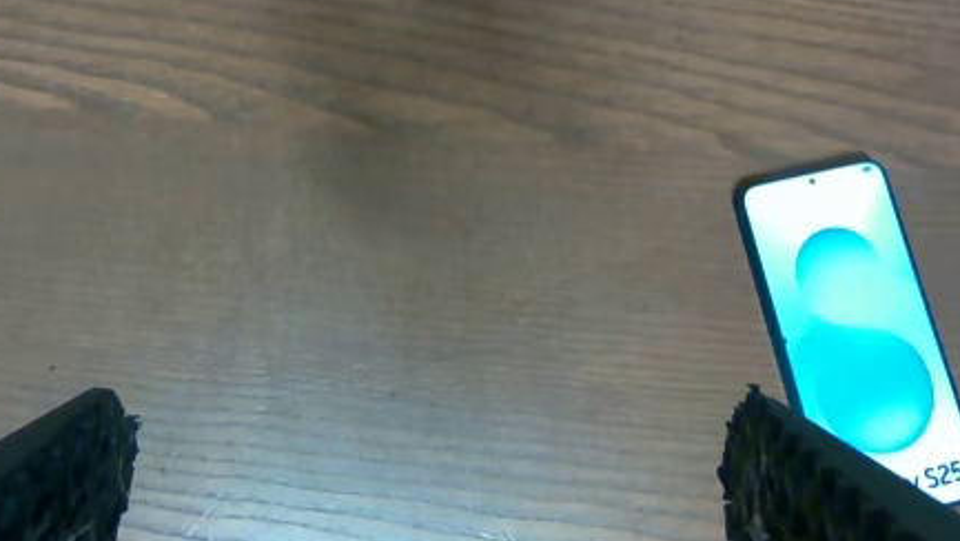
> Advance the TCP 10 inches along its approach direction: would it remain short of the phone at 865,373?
No
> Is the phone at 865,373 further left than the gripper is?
No
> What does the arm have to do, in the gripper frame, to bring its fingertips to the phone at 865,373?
7.6 inches to the right, then 5.8 inches down, then 7.0 inches forward
